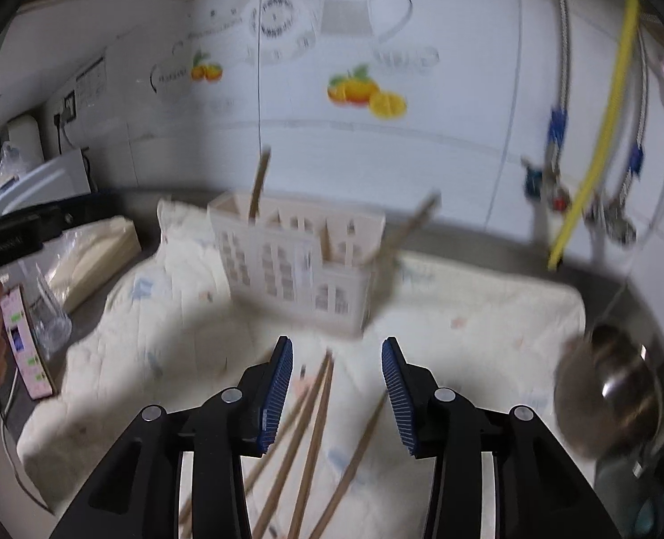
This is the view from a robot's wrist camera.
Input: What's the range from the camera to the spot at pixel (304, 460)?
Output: 20.8 centimeters
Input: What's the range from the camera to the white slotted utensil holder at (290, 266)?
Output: 27.9 centimeters
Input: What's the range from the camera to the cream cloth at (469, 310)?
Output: 35.3 centimeters
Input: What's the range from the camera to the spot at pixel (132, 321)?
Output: 32.3 centimeters
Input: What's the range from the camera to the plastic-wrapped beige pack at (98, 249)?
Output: 39.0 centimeters
